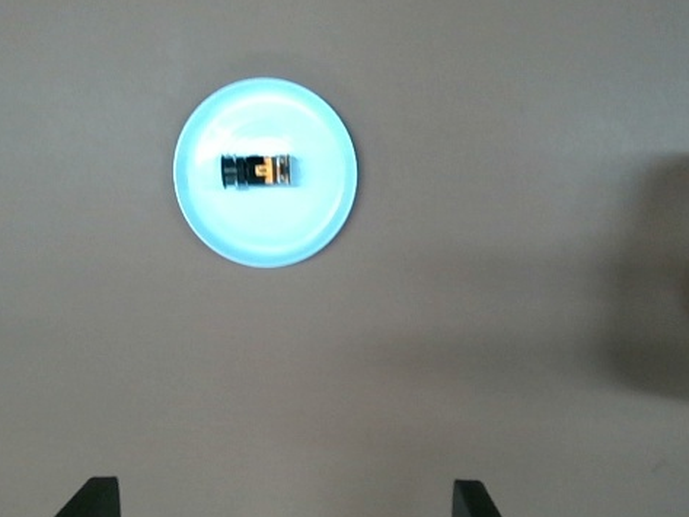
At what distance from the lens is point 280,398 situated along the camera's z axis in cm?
61.7

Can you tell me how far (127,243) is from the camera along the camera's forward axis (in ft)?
1.957

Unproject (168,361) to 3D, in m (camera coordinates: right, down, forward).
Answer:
(-0.195, 0.115, 0.612)

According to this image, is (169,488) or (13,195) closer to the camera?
(13,195)

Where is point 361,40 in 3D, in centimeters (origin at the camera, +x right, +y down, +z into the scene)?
(1.7, -21.5, 57.2)

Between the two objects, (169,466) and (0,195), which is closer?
(0,195)

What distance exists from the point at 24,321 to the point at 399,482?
0.459 m

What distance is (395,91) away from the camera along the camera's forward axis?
22.76 inches

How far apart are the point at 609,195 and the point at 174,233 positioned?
1.486ft

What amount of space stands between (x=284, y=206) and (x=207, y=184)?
8.2 centimetres

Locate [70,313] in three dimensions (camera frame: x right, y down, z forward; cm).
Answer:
(-30.2, 6.1, 60.5)

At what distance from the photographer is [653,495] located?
2.073 feet

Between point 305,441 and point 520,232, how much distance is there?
1.072 ft

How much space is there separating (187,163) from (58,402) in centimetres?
31.1

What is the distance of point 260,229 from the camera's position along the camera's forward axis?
0.587 metres

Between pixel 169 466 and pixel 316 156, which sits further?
pixel 169 466

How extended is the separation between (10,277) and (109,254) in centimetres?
11.6

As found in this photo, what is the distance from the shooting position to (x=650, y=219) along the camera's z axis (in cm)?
59.4

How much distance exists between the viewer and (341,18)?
1.869ft

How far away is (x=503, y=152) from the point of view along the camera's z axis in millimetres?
586

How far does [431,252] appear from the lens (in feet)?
1.962
